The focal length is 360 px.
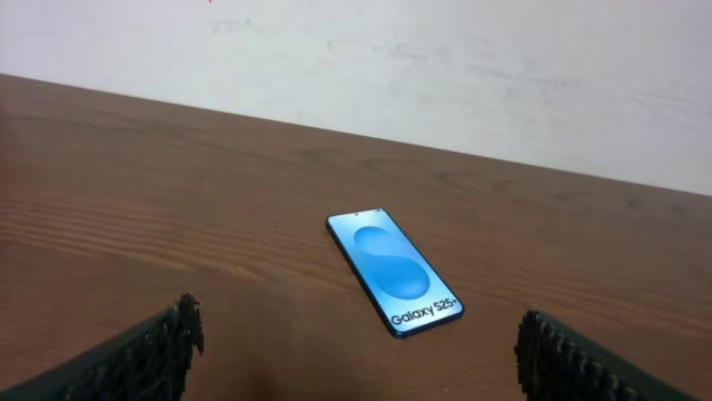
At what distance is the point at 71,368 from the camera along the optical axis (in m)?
0.06

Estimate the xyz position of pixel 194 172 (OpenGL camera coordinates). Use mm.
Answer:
(-195, 34, -427)

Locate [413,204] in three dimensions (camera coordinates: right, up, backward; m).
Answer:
(0.069, -0.004, -0.456)

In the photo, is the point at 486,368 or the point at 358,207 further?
the point at 358,207

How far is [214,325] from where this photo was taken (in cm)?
26.7

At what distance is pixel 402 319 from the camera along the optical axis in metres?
0.30

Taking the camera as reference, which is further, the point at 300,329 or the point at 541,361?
the point at 300,329

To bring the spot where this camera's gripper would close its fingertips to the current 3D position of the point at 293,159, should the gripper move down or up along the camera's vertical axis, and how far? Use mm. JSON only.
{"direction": "up", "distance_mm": 89}

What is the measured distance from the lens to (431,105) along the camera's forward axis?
0.57 m

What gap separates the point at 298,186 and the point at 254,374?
241 mm

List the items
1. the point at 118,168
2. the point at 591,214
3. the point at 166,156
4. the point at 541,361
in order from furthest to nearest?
the point at 591,214
the point at 166,156
the point at 118,168
the point at 541,361

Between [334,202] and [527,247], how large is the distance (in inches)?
9.19

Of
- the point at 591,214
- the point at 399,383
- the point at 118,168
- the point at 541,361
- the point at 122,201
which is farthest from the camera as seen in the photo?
the point at 591,214

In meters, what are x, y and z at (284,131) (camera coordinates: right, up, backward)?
(-0.115, 0.107, -0.560)

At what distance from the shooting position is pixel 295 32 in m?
0.52

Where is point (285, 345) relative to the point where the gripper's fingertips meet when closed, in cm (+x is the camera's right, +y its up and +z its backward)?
(-5.3, -7.3, -16.9)

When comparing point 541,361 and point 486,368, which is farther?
point 486,368

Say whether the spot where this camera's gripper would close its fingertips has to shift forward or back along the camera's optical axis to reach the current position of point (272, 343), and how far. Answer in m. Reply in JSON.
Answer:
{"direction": "forward", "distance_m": 0.169}

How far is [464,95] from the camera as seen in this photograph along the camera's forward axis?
0.56m

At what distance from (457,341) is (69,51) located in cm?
65.5

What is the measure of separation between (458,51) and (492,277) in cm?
33.8

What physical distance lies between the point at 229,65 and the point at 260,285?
1.237ft

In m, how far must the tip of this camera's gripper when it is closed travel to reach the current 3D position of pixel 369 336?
0.20

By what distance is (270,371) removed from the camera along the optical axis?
24.7cm

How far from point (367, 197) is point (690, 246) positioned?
0.46 meters

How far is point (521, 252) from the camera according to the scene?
0.41m

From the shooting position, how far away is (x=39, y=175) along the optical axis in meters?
0.37
